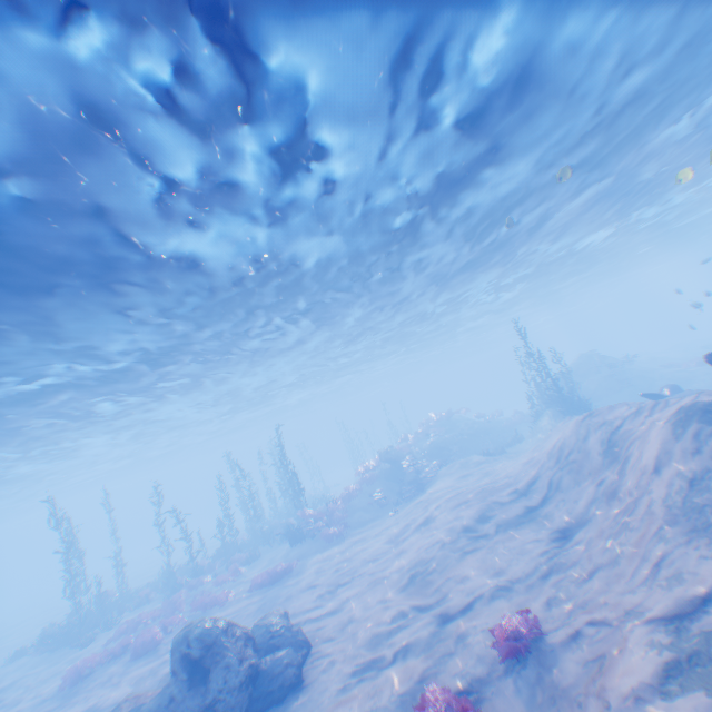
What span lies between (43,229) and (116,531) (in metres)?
29.0

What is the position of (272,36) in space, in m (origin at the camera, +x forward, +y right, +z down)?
(6.51, -1.54, -5.85)

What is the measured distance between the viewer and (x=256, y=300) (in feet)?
53.9

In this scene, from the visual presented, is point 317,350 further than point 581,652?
Yes

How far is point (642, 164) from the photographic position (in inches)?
695

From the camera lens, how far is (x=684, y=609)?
18.0 feet

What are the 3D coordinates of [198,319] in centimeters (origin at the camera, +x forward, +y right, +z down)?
(1612, -713, -164)

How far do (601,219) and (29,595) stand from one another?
294 ft

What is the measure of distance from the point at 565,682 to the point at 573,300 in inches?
2499

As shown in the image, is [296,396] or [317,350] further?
[296,396]

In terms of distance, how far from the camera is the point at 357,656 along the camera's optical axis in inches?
370

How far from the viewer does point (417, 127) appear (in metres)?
9.92

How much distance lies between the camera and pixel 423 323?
33.5 meters

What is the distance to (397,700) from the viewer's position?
7.45 metres

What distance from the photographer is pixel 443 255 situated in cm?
1947

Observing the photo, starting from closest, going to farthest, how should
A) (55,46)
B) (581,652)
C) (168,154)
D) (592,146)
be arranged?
(55,46)
(581,652)
(168,154)
(592,146)

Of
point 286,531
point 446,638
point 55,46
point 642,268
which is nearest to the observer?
point 55,46

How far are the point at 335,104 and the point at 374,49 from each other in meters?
1.33

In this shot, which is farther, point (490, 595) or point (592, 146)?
point (592, 146)

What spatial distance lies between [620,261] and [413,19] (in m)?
44.5

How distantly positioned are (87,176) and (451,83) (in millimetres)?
8835

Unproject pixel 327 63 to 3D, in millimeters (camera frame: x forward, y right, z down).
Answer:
(7359, -586, -6037)

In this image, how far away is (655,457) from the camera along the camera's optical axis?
866cm
